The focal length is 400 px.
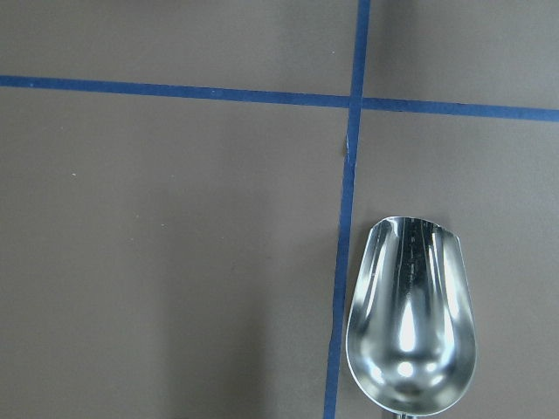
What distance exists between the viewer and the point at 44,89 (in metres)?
0.360

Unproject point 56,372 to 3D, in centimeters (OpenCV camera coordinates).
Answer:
(-20.0, 14.7, 36.0)

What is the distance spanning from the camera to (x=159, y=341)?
1.167 feet

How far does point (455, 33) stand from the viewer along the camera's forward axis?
0.343 m

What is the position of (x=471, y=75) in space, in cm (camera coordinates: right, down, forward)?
(16.2, -11.3, 34.2)

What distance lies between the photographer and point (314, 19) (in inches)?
13.73

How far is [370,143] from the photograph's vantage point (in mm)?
346

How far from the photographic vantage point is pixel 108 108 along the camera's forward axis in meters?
0.357

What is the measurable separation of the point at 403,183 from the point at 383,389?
6.59 inches

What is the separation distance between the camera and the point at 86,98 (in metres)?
0.358

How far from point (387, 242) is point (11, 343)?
13.55 inches

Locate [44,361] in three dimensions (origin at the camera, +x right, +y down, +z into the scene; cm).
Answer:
(-21.2, 13.8, 36.0)

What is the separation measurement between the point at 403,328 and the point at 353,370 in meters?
0.052

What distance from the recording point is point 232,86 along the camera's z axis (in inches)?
13.86

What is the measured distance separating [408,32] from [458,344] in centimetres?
26.0

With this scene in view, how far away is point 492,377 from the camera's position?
0.343 m

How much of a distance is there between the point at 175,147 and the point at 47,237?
0.140 metres

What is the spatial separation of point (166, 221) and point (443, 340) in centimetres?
24.9
